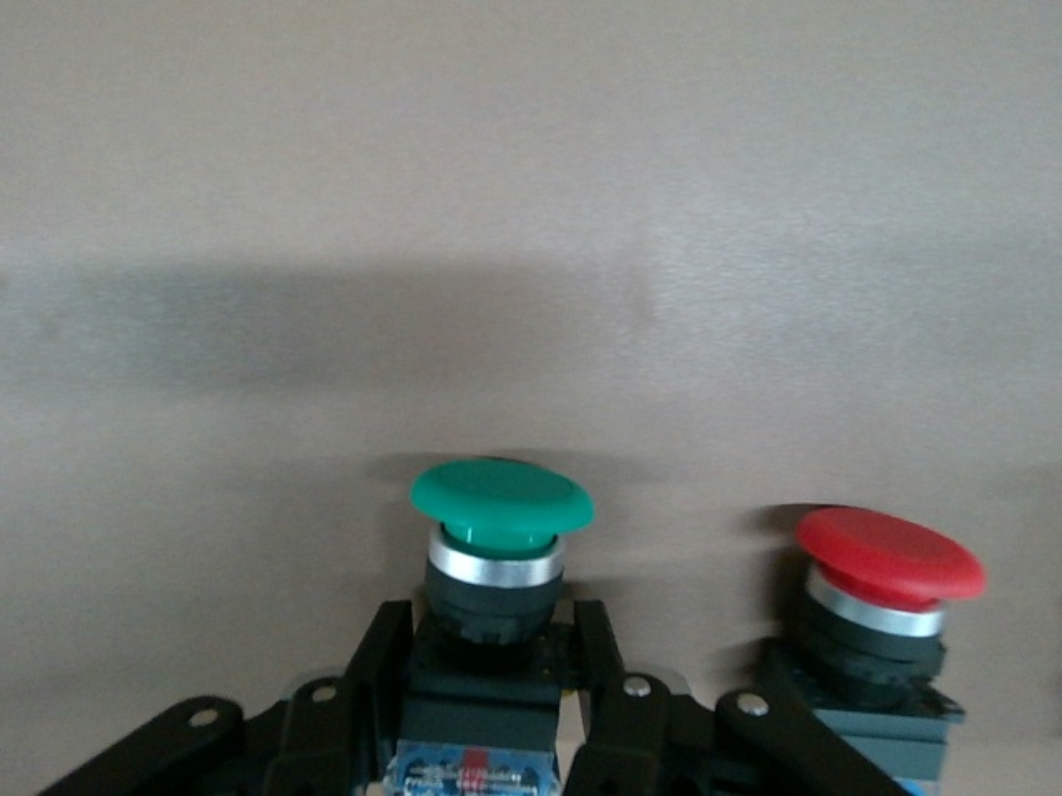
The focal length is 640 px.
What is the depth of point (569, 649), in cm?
14.4
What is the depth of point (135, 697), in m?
0.164
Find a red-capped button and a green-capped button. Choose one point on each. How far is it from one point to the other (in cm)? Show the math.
Red-capped button: pixel (890, 563), depth ≈ 13.4 cm
Green-capped button: pixel (503, 506), depth ≈ 12.8 cm
Difference in the image plane ≈ 8.2 cm
Depth difference = 13.4 − 12.8 = 0.6 cm
Total distance = √(difference in the image plane² + depth difference²) = √(8.2² + 0.6²) = 8.2 cm
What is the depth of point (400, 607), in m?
0.157
